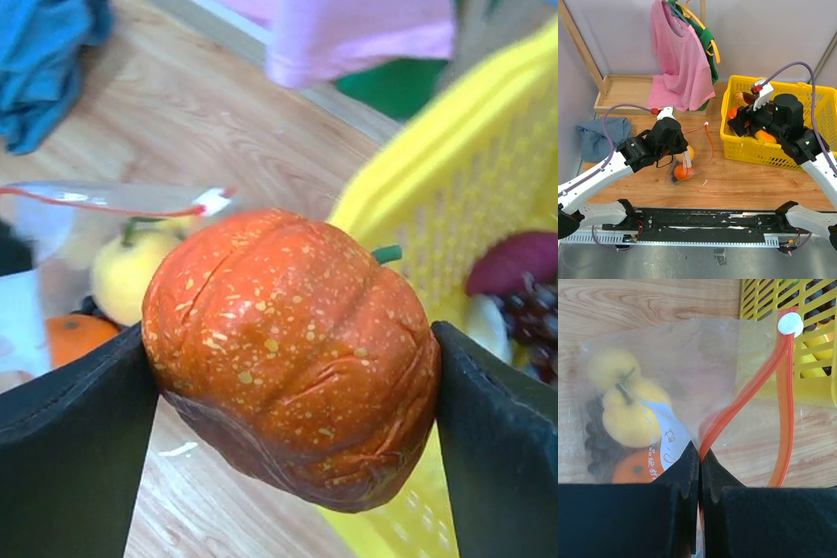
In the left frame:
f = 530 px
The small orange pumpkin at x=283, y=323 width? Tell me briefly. The breadth of the small orange pumpkin at x=283, y=323 is about 8 centimeters.
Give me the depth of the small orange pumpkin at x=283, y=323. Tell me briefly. The range from the camera to the small orange pumpkin at x=283, y=323 is 11 centimeters.
